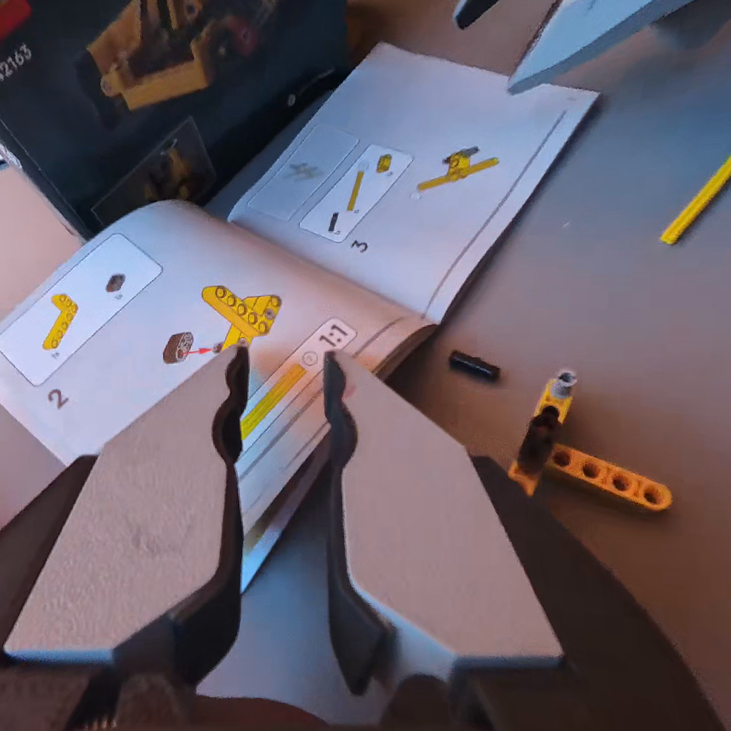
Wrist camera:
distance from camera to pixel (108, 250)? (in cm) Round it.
approximately 17 cm
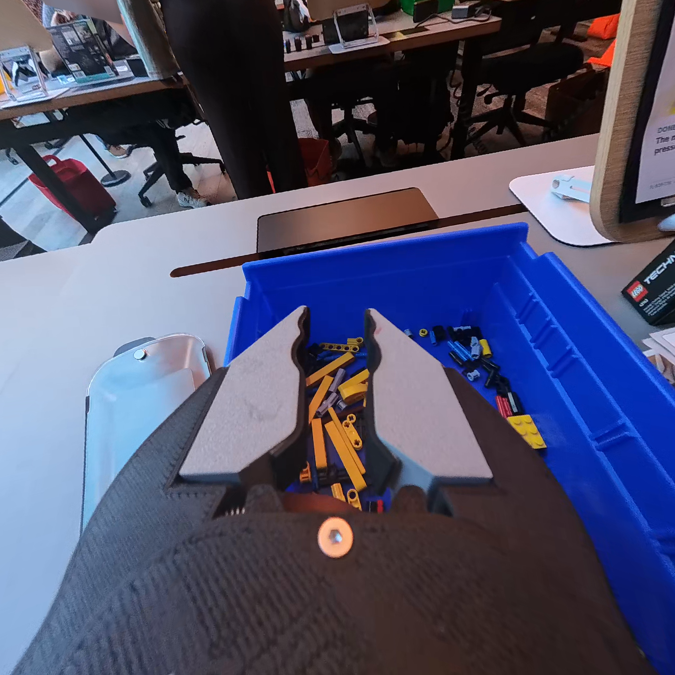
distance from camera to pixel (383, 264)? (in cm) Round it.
approximately 23 cm
